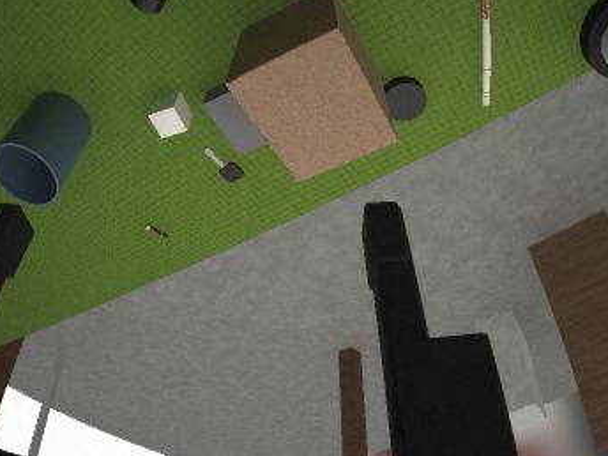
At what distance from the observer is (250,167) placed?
1.535 ft

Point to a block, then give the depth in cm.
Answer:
(232, 119), 39.3 cm

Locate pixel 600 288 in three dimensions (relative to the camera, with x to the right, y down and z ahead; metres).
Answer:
(1.214, 0.294, 1.560)

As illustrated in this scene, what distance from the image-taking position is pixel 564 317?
160.3 centimetres

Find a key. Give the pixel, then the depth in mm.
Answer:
(227, 170), 468 mm

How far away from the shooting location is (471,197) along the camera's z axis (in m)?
1.650

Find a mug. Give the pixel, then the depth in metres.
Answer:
(48, 136), 0.359 metres

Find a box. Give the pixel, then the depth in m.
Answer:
[311, 85], 0.289 m

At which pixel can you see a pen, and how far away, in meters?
[485, 46], 0.354 meters

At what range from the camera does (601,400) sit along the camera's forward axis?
1.325 m

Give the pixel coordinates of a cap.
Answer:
(405, 98)

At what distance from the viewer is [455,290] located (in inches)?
83.81

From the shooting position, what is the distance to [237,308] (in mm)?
2229

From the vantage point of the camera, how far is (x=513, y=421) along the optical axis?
2094 mm

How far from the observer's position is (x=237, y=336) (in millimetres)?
2458
